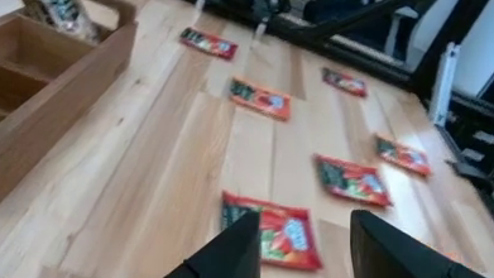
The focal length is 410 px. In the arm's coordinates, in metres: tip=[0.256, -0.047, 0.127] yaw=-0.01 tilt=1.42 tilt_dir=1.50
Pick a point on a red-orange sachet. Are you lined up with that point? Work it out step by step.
Red-orange sachet: pixel (276, 233)
Where the gripper would land if lowered vertically: below the picture
Gap right in the picture ~ 0.043 m
Gap up in the picture ~ 0.155 m
Picture right, in the arm's axes = (cos(yaw), sin(yaw)) = (cos(-0.01), sin(-0.01)) = (1.000, -0.010)
Picture up, in the arm's axes = (-sin(yaw), cos(yaw)) = (0.010, 1.000)
Move = gap right * picture right + gap up * picture up = 0.043 * (1.000, -0.010) + 0.155 * (0.010, 1.000) = (0.045, 0.155) m
Target = tip + move = (0.256, -0.047) + (0.045, 0.155) = (0.301, 0.108) m
Length of the move = sqrt(0.045**2 + 0.155**2) = 0.161 m
Lined up (within 0.02 m)? 0.161 >= 0.02, so no
